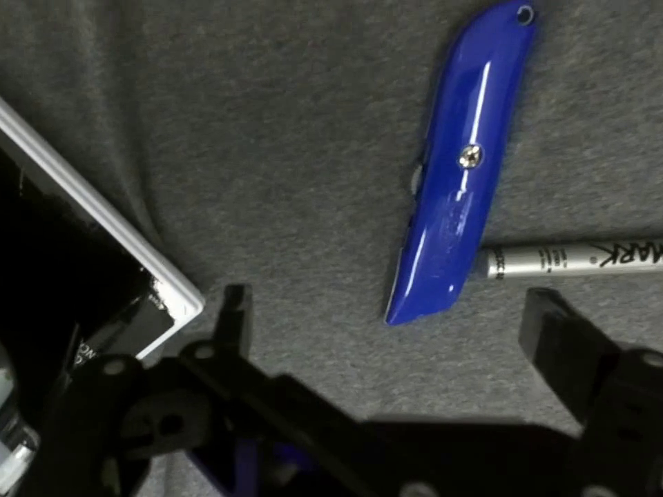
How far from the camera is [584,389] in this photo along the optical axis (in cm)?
13.3

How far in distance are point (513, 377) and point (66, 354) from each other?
21.1 centimetres

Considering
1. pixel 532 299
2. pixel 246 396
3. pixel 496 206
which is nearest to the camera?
pixel 246 396

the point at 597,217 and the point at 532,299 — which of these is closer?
the point at 532,299

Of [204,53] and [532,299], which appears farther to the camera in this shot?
[204,53]

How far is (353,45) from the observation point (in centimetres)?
19.9

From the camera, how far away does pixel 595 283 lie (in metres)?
0.245

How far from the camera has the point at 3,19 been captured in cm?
18.6

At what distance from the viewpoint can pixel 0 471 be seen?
0.164 m

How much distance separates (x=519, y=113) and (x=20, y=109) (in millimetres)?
201

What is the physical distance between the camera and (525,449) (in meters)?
0.091

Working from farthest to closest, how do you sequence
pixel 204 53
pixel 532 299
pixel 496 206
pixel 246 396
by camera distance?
1. pixel 496 206
2. pixel 204 53
3. pixel 532 299
4. pixel 246 396

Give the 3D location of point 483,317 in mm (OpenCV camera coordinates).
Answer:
(73, 33, 251)

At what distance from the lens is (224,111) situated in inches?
8.10

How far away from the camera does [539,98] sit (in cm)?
20.7

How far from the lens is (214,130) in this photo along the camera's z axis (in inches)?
8.20

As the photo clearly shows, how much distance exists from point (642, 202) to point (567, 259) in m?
0.040

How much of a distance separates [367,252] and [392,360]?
0.204 ft

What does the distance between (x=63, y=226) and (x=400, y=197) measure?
144 mm

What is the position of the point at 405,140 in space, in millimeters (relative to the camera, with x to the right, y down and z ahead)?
(31, -45, 215)

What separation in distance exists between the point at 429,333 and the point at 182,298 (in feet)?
0.394

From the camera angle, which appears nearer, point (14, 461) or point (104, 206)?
point (14, 461)

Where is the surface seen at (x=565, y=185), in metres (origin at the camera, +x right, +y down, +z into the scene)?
(0.099, -0.027, 0.223)
